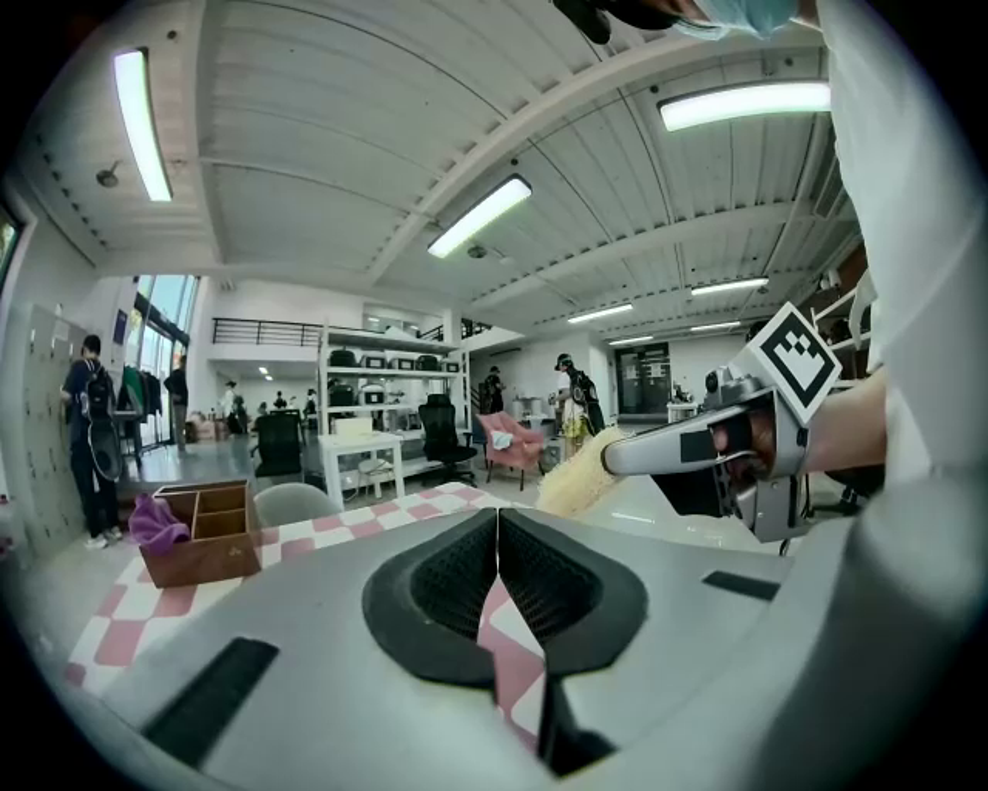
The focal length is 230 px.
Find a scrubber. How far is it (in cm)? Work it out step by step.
Pixel: (581, 482)
Edge pixels: (569, 457), (602, 494)
Size in the image = √((602 - 569)² + (494 - 457)²) = 50 px
Actual size ≈ 3.9 cm
Depth = focal length × actual size / size in the image = 230 × 3.9 / 50 = 17.9 cm
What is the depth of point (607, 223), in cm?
208.4
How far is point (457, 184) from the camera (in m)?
1.445
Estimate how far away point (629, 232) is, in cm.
218.9
